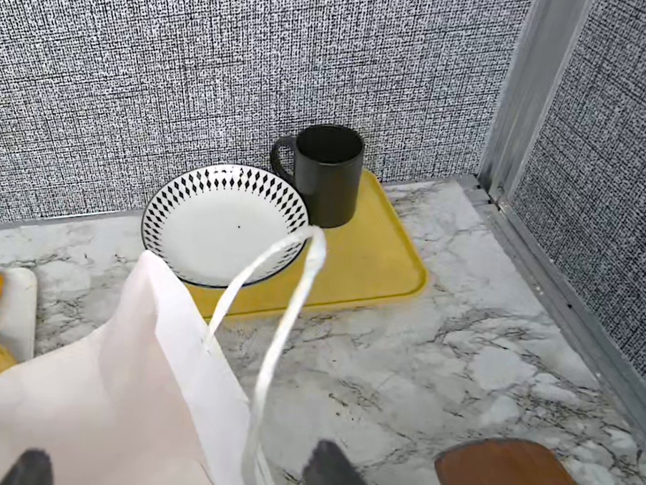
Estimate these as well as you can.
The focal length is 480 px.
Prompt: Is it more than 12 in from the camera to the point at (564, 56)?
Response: Yes

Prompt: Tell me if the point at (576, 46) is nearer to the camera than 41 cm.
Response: No

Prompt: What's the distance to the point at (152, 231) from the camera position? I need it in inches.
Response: 23.2 in

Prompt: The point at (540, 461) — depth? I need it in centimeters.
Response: 49.1 cm

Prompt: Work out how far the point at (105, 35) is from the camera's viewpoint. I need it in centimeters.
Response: 49.8 cm

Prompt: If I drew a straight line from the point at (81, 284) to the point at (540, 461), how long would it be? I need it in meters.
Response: 0.494 m

